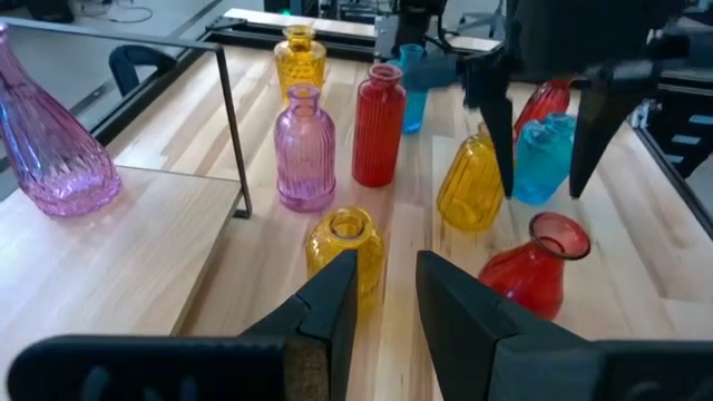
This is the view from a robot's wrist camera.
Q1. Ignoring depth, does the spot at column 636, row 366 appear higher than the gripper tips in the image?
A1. No.

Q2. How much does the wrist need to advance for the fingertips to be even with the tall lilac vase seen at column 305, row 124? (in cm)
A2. 24.4 cm.

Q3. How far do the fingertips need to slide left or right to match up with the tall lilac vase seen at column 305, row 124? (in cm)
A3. Left 6.0 cm.

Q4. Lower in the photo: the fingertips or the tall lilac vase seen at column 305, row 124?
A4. The fingertips.

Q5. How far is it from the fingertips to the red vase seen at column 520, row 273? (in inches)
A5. 8.2 in.

